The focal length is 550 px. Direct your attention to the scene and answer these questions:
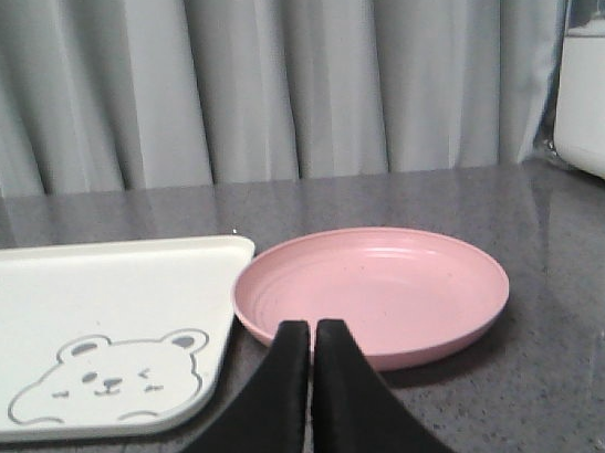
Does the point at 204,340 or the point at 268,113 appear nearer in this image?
the point at 204,340

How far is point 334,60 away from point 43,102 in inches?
16.39

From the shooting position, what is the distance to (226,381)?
342 mm

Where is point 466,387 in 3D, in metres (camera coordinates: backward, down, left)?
(-0.320, 0.094, -0.095)

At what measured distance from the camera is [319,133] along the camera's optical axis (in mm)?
790

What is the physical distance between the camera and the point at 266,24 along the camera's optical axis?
2.350 ft

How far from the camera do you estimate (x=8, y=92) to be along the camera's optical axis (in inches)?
30.60

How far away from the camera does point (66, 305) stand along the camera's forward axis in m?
0.46

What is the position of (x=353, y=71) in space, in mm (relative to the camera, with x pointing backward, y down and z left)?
(-739, -209, -68)

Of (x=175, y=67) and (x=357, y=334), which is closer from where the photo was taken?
(x=357, y=334)

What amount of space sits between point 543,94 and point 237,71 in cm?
41.6

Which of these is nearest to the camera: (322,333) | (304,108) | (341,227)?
(322,333)

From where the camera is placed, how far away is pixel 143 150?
795mm

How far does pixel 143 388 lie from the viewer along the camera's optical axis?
338 millimetres

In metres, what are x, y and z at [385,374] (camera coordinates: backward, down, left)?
(-0.335, 0.090, -0.050)

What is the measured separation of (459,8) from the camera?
708 millimetres

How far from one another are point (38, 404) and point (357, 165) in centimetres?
55.1

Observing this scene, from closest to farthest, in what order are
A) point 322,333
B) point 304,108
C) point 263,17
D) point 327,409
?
point 327,409, point 322,333, point 263,17, point 304,108

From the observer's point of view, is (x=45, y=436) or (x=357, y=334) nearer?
(x=45, y=436)

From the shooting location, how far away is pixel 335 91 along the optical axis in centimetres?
76.4

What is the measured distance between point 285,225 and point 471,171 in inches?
11.86

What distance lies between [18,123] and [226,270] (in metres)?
0.49

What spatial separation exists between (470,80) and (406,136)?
113 millimetres
